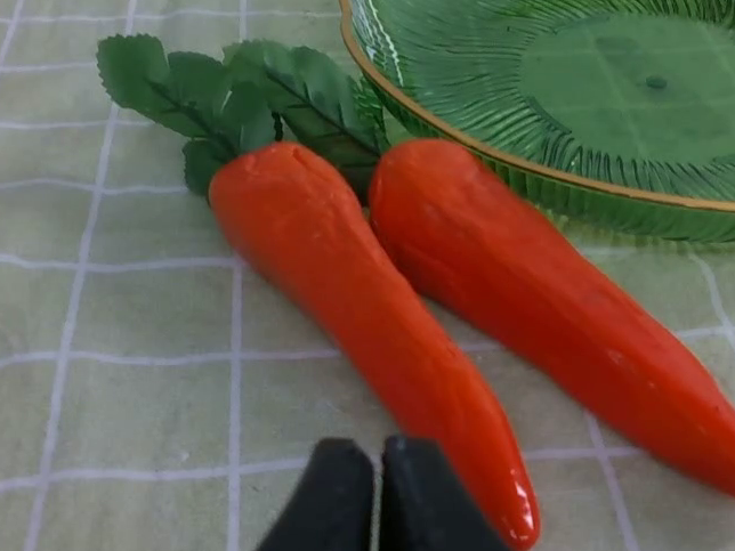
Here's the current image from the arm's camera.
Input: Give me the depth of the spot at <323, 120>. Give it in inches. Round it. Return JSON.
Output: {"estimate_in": 13}
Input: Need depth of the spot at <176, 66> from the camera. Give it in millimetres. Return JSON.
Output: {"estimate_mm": 319}
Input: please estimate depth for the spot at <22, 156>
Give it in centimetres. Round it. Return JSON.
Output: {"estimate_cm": 36}
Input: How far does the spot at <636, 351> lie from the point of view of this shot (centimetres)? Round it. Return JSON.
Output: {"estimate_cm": 26}
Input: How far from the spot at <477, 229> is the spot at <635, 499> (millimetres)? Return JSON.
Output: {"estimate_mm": 82}
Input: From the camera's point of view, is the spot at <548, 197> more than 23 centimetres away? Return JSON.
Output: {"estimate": true}
